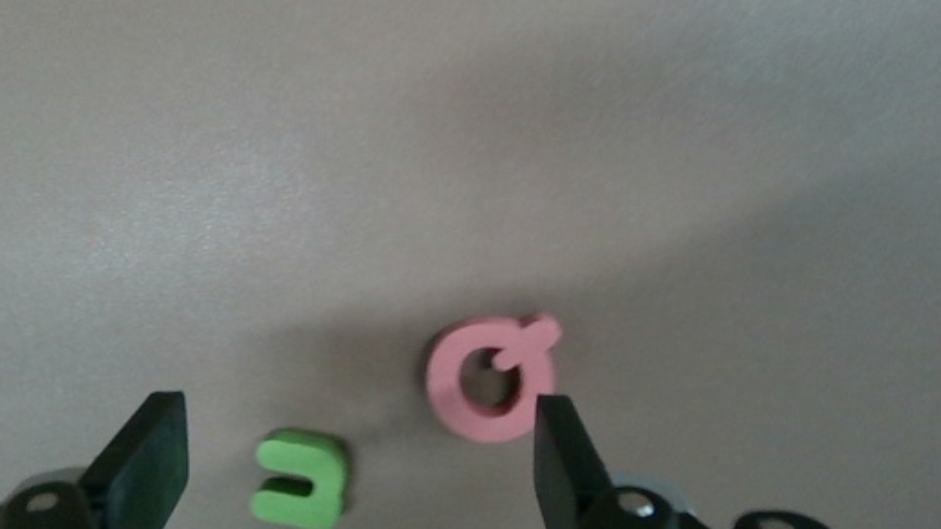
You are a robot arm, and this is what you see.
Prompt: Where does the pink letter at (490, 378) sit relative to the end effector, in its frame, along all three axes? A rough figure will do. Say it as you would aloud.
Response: Right: three centimetres, up: one centimetre, forward: three centimetres.

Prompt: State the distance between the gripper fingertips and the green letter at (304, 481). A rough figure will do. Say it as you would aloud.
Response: Four centimetres.

